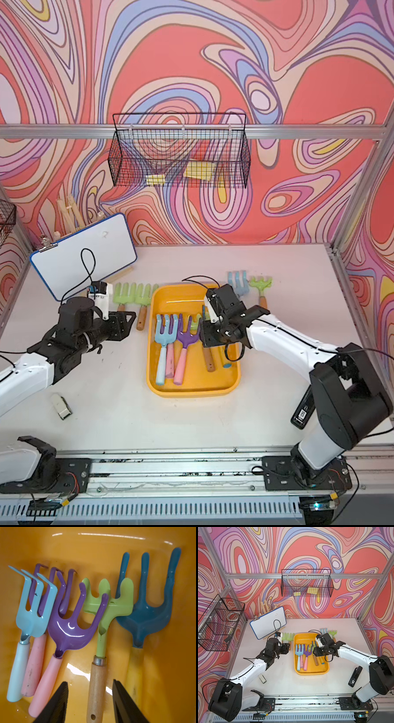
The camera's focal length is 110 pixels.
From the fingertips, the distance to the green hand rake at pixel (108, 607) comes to 10 centimeters.
